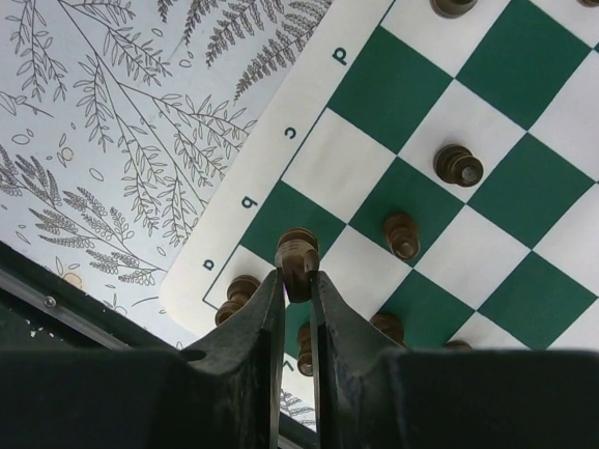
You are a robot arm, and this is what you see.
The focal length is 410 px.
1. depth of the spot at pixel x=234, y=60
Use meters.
about 0.171 meters
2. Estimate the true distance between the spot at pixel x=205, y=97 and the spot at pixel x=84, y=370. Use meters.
about 0.161 meters
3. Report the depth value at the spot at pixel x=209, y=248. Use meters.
about 0.196 meters
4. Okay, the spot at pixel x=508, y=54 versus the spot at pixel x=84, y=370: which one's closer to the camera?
the spot at pixel x=84, y=370
